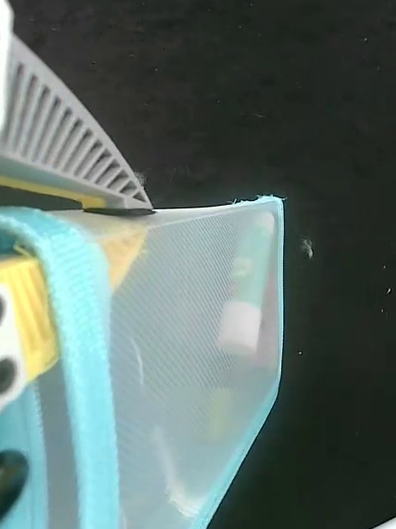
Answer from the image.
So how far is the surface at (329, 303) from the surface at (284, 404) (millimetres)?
It's about 76 mm.
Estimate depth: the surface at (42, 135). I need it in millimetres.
Its depth is about 91 mm.
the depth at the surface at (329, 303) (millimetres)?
Maybe 285 mm.
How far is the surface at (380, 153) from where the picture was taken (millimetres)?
Looks like 276 mm.
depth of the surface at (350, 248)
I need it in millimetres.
Depth: 282 mm.
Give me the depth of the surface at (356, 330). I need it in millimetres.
The depth is 286 mm.
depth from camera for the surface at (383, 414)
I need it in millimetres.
Looks like 289 mm.
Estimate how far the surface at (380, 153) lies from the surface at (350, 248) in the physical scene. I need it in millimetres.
Around 65 mm, point to point.
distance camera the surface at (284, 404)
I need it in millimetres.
292 mm.
